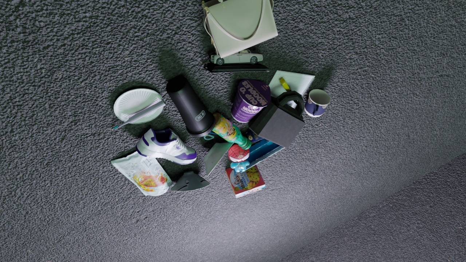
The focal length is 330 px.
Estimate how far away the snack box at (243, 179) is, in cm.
152.5
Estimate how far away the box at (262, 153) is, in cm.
147.0
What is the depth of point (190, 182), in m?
1.41
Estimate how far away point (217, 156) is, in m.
1.31
